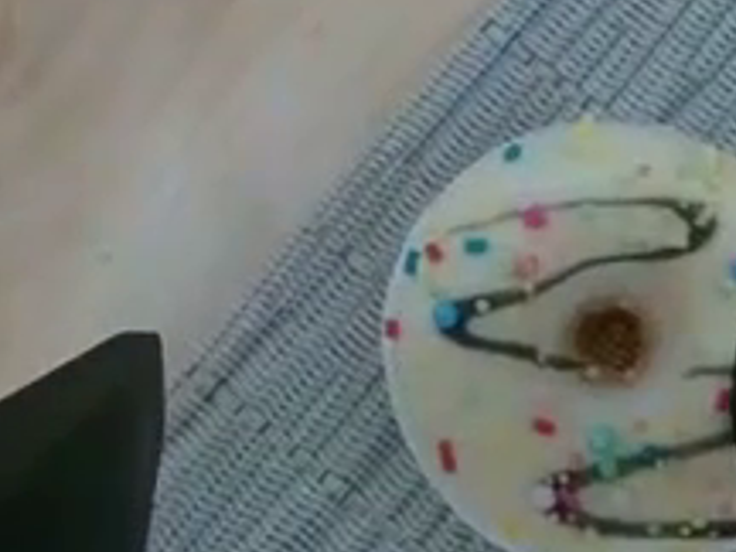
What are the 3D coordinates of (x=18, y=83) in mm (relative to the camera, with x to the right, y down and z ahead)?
(-44, -24, 136)

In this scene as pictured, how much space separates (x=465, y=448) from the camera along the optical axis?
0.115 meters

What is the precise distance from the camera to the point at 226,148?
0.443 ft

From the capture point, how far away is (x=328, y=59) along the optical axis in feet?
0.444

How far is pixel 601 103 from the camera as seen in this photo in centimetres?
13.4

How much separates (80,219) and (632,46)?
0.071 m

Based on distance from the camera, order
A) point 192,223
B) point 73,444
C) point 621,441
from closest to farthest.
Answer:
point 73,444, point 621,441, point 192,223

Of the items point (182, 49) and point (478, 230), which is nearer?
point (478, 230)

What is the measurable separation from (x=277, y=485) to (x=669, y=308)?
0.050 metres

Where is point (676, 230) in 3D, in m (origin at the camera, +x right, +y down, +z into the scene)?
(0.032, -0.005, 0.116)

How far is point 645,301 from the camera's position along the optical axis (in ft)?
0.379

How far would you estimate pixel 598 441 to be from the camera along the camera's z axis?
0.115 m

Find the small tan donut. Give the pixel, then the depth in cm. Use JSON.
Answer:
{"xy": [615, 345], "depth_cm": 11.5}

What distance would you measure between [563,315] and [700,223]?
0.69 inches

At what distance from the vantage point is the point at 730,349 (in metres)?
0.115

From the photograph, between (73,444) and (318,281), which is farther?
(318,281)

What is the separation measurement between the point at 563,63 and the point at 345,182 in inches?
1.20

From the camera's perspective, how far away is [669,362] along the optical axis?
115mm
